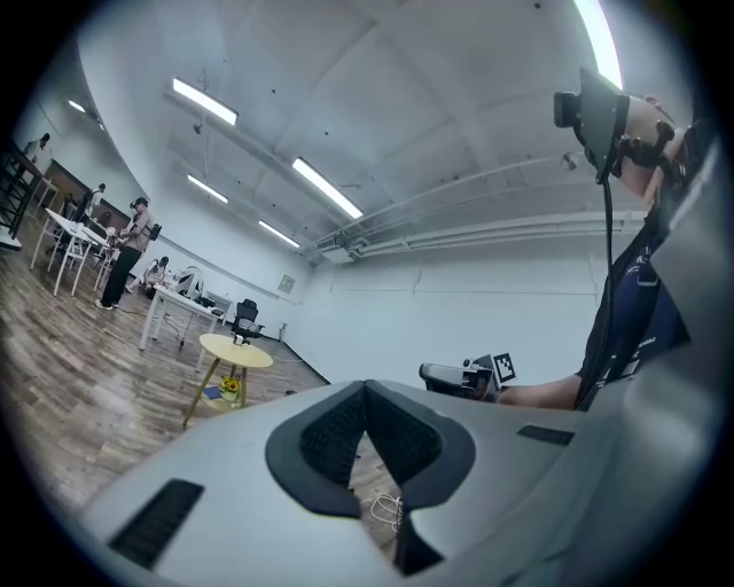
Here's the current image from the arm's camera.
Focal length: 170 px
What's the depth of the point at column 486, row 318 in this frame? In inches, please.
Approximately 79.0 inches
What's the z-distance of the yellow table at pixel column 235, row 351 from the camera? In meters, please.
Approximately 1.121 meters
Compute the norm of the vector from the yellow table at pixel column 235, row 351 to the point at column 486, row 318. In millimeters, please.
Approximately 2745 millimeters
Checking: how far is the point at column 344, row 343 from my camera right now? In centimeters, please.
Approximately 362.5 centimeters
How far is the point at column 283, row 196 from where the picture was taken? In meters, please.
Approximately 3.749 meters
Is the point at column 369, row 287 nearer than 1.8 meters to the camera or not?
No
